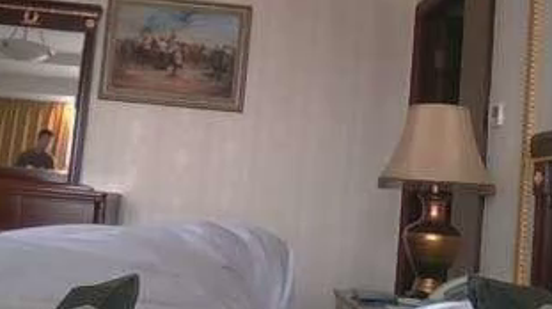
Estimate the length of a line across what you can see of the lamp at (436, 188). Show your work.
True size ≈ 55.0 cm
Edges: (414, 105), (455, 255)
Size in the image = √((455 − 414)² + (255 − 105)²) = 156 px
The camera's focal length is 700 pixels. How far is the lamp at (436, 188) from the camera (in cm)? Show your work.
Distance = focal length × true size / size in the image = 700 × 55.0 / 156 = 246.8 cm
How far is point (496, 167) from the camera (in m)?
2.499
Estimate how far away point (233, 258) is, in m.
1.497
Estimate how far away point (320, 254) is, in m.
3.644
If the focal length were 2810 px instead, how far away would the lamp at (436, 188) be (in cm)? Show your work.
Distance = focal length × true size / size in the image = 2810 × 55.0 / 156 = 990.7 cm
